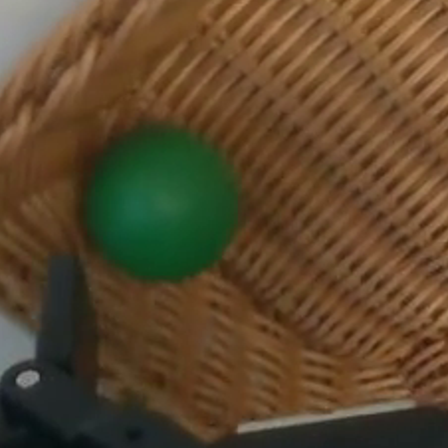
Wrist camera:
Q: The small green ball at [161, 203]: how wide?
A: The width across the small green ball at [161, 203] works out to 4.4cm.
Q: Estimate the distance that separates the brown wicker basket at [421, 145] and the small green ball at [161, 203].
A: The distance from the brown wicker basket at [421, 145] to the small green ball at [161, 203] is 8.0cm.
Q: What depth would a depth sensor at the camera report for the small green ball at [161, 203]?
A: The small green ball at [161, 203] lies at roughly 33.4cm from the camera.
